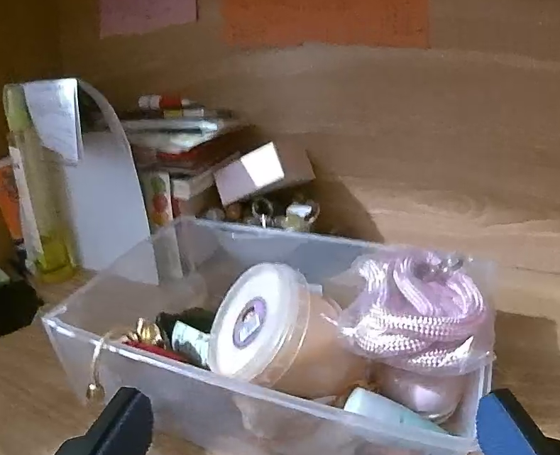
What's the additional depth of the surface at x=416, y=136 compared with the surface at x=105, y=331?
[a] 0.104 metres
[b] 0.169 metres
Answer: [a]
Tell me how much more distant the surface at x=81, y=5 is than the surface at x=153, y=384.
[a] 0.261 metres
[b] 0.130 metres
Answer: [a]
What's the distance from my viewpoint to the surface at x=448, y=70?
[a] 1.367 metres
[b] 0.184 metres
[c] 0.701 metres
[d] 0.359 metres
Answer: [d]
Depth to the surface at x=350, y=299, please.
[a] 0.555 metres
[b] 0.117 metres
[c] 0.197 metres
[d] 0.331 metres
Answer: [d]
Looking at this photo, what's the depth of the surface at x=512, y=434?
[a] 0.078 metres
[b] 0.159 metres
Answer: [a]
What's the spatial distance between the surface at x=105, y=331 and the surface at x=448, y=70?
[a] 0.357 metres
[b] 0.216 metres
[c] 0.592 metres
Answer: [a]
